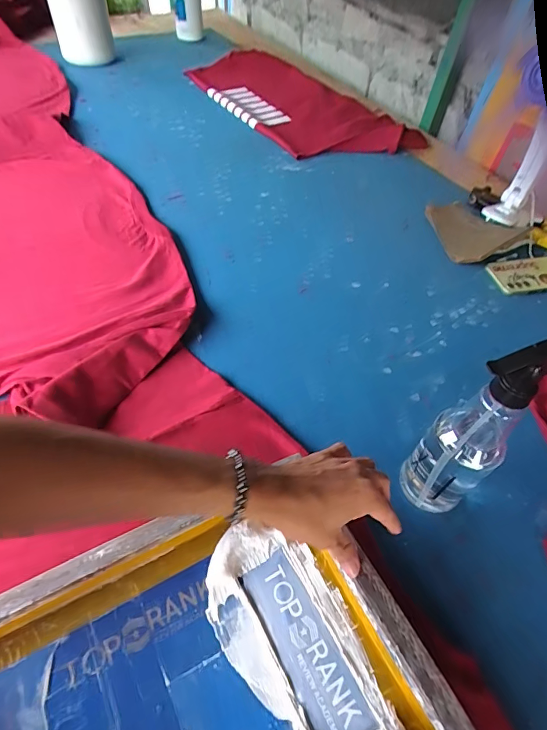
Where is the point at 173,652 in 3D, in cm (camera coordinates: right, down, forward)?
(-8.6, 24.7, 35.7)

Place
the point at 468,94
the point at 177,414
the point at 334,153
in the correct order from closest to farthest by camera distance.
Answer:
the point at 177,414 → the point at 334,153 → the point at 468,94

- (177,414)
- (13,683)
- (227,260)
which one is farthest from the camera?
(227,260)

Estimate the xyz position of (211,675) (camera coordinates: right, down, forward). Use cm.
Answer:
(-5.3, 26.2, 35.0)

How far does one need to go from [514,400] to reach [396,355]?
278 millimetres

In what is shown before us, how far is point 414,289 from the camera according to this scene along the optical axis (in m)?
0.694

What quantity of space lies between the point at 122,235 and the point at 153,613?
59.5 centimetres

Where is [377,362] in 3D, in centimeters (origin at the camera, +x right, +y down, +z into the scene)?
(14.8, -0.4, 58.9)

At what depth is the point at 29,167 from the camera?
813 mm

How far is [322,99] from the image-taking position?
3.781 ft

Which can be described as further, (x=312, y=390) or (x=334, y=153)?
(x=334, y=153)

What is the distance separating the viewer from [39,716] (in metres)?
0.325

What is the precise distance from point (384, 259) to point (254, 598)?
1.883 feet

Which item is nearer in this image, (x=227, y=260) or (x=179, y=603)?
(x=179, y=603)

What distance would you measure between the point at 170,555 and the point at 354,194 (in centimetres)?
74.4

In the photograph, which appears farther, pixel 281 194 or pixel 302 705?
pixel 281 194

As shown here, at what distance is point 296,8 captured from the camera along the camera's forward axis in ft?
4.996

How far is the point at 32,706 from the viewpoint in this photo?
328mm

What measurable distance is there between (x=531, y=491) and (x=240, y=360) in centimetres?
39.0

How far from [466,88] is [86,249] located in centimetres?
107.9

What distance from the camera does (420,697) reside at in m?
0.330

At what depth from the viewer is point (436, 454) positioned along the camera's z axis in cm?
41.9

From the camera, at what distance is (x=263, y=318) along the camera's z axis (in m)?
0.640
